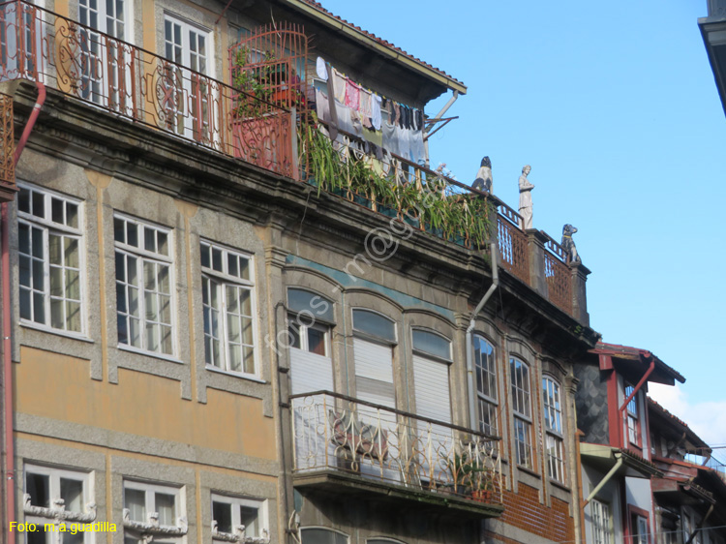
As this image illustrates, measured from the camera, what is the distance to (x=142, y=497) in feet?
52.5

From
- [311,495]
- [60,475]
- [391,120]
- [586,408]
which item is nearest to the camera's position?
[60,475]

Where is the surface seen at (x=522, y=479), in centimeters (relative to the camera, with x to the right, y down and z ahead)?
(255, 332, 2362)

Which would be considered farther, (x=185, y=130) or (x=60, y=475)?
(x=185, y=130)

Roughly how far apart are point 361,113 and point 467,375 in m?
4.24

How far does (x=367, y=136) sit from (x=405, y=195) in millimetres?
1318

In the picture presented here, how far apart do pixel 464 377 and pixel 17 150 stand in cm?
949

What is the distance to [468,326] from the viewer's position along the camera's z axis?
74.2 ft

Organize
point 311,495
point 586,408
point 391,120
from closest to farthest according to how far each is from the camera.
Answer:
point 311,495, point 391,120, point 586,408

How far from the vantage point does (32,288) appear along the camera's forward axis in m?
15.2

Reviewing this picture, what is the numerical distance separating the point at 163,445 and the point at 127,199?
2.80 metres

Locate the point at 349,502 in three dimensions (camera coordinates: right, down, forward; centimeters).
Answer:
(-17, 298, 1908)

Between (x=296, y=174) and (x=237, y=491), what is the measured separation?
425 centimetres

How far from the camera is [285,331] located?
61.2 feet

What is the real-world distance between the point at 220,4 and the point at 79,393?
706cm

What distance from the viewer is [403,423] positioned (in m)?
20.2

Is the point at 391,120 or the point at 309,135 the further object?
the point at 391,120

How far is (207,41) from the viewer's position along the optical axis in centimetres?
1995

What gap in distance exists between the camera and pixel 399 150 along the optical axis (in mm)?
23344

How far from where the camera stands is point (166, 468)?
1631cm

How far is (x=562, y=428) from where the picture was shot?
26.1m

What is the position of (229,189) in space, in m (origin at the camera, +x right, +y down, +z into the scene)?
(-1.63, -1.01, 18.05)

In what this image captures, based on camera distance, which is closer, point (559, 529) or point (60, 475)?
point (60, 475)
